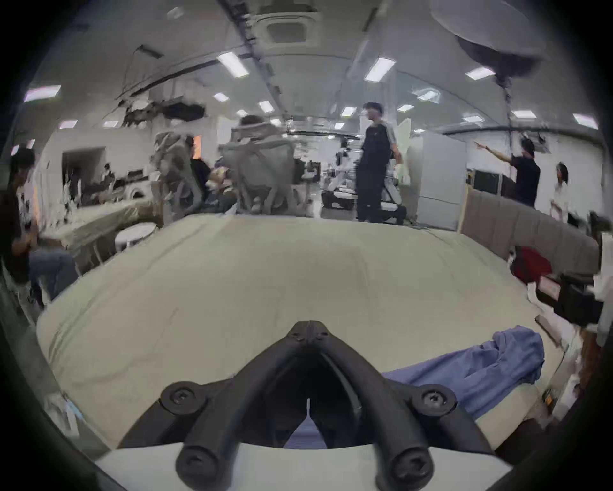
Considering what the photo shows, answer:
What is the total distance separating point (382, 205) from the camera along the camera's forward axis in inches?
110.67

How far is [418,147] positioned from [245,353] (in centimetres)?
371.6

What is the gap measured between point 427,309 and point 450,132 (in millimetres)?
9425

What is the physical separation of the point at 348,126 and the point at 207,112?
5973mm

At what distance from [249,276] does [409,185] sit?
11.867 feet

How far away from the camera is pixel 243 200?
3.890 ft

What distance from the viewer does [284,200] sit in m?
1.20

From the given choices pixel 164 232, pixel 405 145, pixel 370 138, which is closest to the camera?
pixel 164 232

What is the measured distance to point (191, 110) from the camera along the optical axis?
4.22 metres

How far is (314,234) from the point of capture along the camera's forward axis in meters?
0.80

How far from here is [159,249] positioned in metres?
0.55

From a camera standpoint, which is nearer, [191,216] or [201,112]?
[191,216]

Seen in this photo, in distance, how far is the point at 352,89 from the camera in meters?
4.94

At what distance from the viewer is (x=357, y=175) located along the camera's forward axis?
211.5 centimetres

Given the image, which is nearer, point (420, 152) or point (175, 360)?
point (175, 360)

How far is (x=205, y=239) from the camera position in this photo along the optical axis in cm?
67.4

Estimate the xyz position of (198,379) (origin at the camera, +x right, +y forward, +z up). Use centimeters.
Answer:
(-15.7, 18.5, -19.3)

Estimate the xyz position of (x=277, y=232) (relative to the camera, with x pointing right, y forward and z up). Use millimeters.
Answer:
(-129, 791, 58)

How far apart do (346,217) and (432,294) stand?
9.451 feet

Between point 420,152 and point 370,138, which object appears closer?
point 370,138

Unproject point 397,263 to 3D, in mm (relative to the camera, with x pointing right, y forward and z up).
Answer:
(309, 571, -61)

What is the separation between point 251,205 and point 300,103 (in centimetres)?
782.7

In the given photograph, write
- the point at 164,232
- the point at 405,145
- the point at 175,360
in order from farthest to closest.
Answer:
1. the point at 405,145
2. the point at 164,232
3. the point at 175,360
